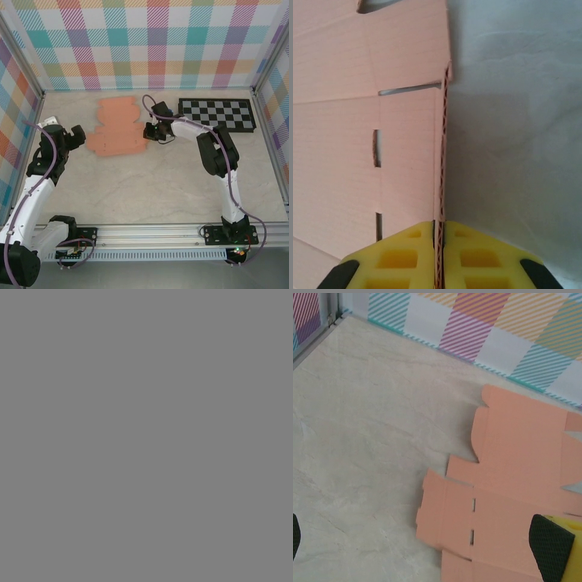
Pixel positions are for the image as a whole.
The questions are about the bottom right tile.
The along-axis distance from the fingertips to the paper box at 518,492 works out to 9 in.
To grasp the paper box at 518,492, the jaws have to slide right.
